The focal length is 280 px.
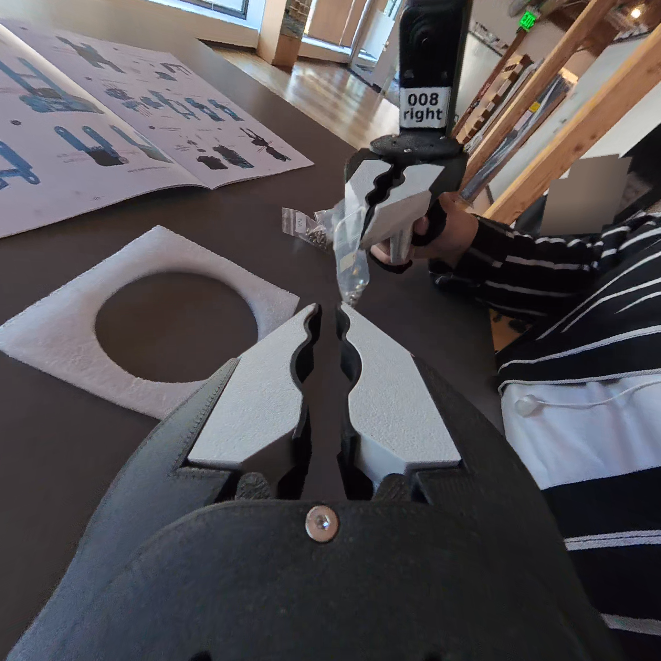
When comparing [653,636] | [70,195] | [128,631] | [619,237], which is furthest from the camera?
[619,237]

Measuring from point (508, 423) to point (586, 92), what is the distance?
25.257 feet

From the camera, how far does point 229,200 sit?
278mm

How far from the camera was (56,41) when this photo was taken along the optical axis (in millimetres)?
304

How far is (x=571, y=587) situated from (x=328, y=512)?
41 millimetres

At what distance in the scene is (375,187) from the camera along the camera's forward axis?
186mm

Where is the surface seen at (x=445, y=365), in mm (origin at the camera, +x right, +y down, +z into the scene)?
(113, 35, 274)

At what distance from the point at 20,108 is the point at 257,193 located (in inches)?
7.23

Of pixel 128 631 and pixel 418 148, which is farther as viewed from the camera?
pixel 418 148

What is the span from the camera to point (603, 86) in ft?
5.479

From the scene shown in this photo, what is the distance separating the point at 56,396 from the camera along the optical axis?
130 millimetres

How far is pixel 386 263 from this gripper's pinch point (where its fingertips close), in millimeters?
151

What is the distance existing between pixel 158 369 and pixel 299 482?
10.1 cm

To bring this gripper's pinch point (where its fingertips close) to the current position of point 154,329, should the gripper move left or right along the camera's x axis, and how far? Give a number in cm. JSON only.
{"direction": "left", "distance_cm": 10.7}

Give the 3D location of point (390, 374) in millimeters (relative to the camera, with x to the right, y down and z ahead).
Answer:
(19, 14, 88)

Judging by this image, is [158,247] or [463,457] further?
[158,247]

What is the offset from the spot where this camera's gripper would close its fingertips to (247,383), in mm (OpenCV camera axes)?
(-25, 31, -67)

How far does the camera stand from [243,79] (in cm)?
51.4

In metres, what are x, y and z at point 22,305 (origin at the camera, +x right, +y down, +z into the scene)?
(-0.162, -0.013, 0.146)

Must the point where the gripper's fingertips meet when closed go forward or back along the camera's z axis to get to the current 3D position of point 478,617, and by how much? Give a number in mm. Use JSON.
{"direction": "back", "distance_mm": 113}

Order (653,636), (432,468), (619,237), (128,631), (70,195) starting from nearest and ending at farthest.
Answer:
1. (128,631)
2. (432,468)
3. (653,636)
4. (70,195)
5. (619,237)

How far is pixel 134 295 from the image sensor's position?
0.576 feet

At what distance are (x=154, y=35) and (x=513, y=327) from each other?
186.4cm

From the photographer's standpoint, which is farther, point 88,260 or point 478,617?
point 88,260

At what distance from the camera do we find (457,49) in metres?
0.188

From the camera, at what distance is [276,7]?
4376 millimetres
